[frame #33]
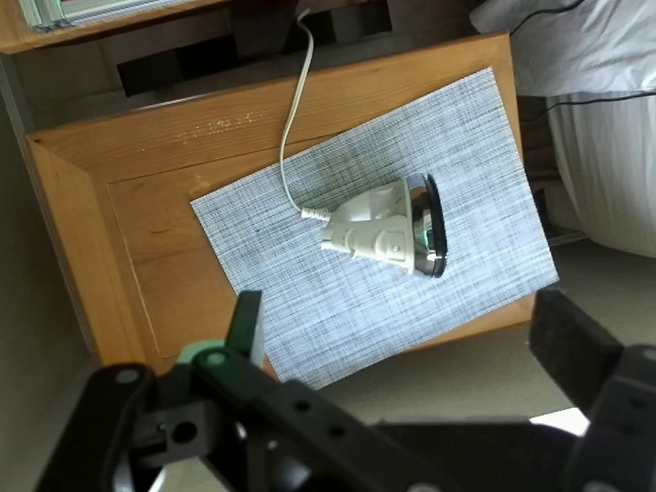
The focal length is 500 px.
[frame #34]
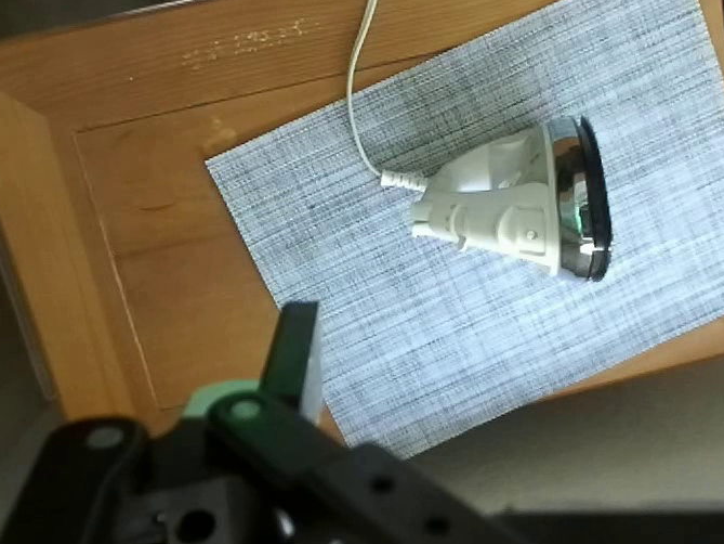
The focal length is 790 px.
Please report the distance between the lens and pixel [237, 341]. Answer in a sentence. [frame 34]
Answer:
The depth of pixel [237, 341] is 28.5 in.
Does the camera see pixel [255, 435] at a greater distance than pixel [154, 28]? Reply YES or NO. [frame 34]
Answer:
NO
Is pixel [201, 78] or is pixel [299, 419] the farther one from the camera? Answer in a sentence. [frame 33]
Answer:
Seen from the camera, of pixel [201, 78] and pixel [299, 419] the further one is pixel [201, 78].
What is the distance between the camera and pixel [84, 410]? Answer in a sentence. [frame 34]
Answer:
In camera coordinates, pixel [84, 410] has a depth of 28.6 in.
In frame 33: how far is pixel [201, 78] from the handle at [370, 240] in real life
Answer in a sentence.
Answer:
In the real scene, the handle at [370, 240] and pixel [201, 78] are separated by 30.9 in, point to point.
